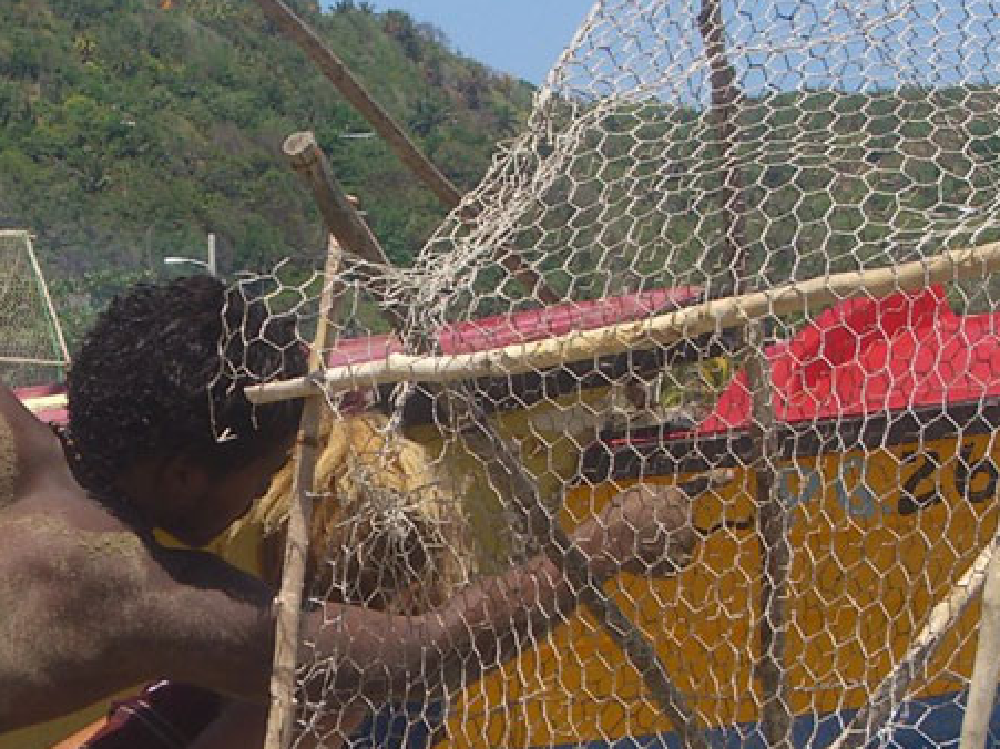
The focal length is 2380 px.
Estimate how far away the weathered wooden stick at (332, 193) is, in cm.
267.8
